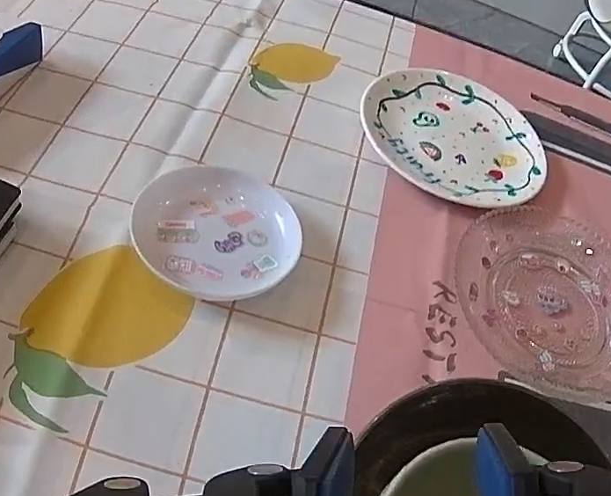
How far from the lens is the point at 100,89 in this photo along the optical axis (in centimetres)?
42.1

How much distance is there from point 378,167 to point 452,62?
15.7cm

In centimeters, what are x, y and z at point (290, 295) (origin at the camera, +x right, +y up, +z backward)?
(-0.8, -2.5, -35.2)

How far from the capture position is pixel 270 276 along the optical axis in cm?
34.7

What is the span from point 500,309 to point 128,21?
341 millimetres

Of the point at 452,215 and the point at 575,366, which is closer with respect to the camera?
the point at 575,366

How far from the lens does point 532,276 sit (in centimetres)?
39.8

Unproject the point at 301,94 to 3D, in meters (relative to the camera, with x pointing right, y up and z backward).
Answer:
(-0.004, 0.108, -0.458)

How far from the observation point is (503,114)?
483 mm

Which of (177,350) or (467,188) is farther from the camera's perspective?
(467,188)

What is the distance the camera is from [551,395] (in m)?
0.344

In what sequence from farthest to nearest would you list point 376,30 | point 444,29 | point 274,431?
point 444,29
point 376,30
point 274,431

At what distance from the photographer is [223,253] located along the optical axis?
35.2cm

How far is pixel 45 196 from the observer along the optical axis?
0.357 metres

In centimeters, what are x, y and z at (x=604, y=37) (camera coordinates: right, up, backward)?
(58.5, 43.6, -117.7)

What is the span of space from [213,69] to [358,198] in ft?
0.477

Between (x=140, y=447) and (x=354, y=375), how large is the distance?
114 mm

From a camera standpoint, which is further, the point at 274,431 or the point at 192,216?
the point at 192,216

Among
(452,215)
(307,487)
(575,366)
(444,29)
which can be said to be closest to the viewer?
(307,487)

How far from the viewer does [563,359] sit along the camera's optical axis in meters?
0.363

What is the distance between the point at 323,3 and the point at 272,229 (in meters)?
0.264

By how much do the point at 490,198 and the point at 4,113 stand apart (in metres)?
0.325

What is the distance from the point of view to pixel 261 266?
0.352 metres
